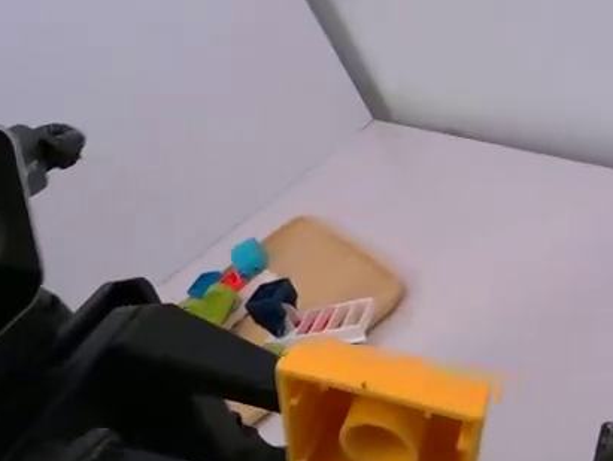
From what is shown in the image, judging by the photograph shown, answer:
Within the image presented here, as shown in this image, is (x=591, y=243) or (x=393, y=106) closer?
(x=591, y=243)

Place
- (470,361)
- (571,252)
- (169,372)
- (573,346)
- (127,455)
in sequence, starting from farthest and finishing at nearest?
(571,252), (470,361), (573,346), (169,372), (127,455)

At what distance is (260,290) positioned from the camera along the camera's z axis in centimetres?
50.8

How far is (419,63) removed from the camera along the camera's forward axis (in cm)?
70.2

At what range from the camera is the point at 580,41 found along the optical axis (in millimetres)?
455

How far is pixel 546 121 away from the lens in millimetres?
560

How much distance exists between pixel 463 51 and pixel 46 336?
1.823 feet

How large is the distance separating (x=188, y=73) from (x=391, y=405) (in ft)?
2.370

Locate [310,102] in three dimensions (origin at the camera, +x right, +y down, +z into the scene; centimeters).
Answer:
(0.8, -18.1, 83.6)

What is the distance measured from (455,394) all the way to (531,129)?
0.563 m

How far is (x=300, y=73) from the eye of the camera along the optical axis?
821 millimetres

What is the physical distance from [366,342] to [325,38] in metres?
0.499

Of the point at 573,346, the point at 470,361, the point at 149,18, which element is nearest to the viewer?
the point at 573,346

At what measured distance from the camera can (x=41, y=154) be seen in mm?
136

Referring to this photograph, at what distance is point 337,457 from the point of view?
10.3 centimetres

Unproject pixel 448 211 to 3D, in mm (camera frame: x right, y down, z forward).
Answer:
(140, -19, 571)

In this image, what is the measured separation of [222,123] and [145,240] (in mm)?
185

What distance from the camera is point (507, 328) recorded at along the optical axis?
0.404 m

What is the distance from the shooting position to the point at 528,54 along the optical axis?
20.49 inches

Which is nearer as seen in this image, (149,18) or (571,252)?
(571,252)

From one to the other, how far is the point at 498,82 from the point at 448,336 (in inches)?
11.62

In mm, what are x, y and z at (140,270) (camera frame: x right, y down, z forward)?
(-216, 53, 785)
